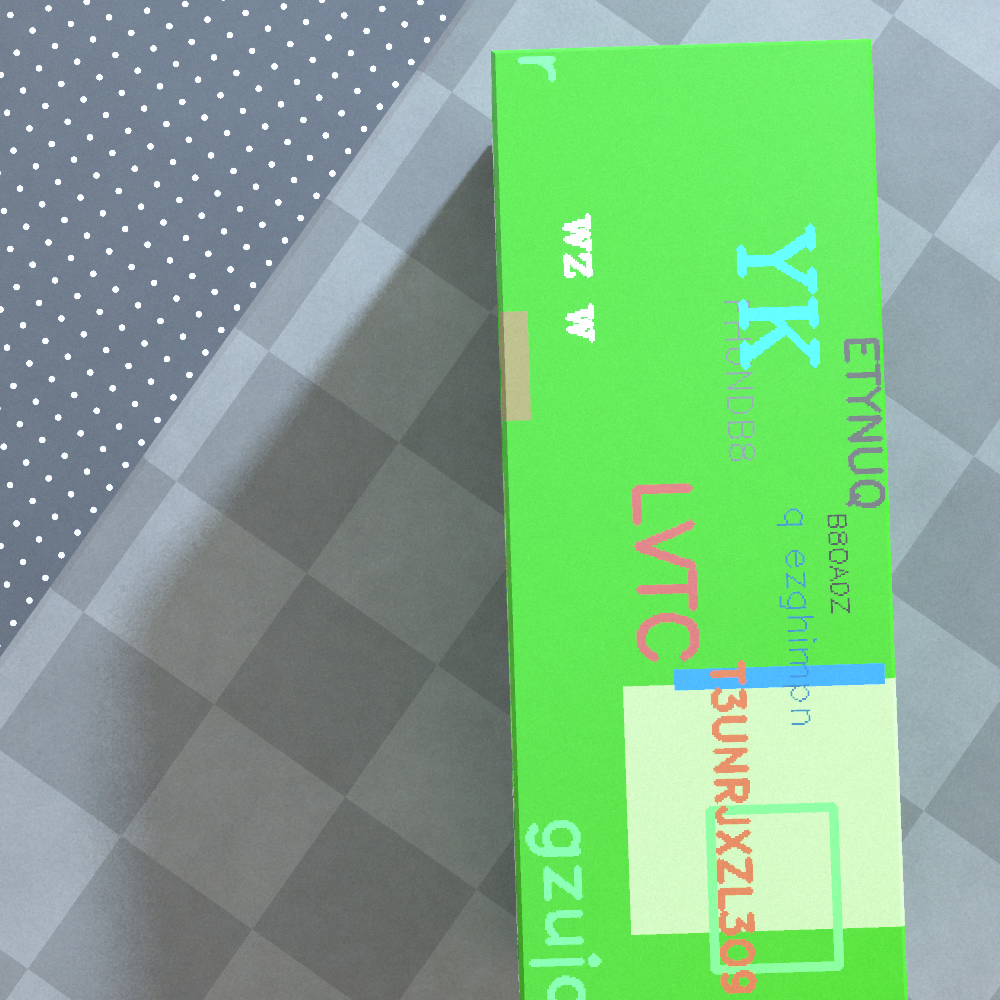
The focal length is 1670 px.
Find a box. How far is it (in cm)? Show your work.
Position in the image: (697, 523)
Endpoints: (505, 531), (889, 519)
Size in pixels = √((889 - 505)² + (531 - 519)²) = 384 px
Actual size ≈ 7.1 cm
Depth = focal length × actual size / size in pixels = 1670 × 7.1 / 384 = 30.9 cm
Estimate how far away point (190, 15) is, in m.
1.005
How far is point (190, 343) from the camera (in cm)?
99.9
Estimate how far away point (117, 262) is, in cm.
100.1
